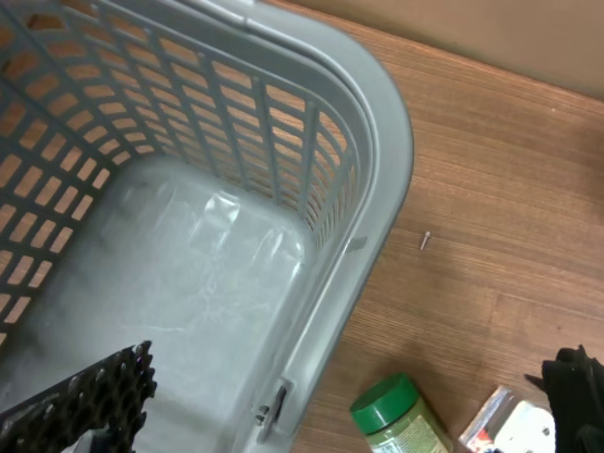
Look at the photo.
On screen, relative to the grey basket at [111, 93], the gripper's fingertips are lower.
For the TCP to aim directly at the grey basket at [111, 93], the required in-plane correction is 7.8 in left and 0.9 in up.
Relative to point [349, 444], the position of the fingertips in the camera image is higher.
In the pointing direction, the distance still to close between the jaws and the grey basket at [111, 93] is 11.2 in.
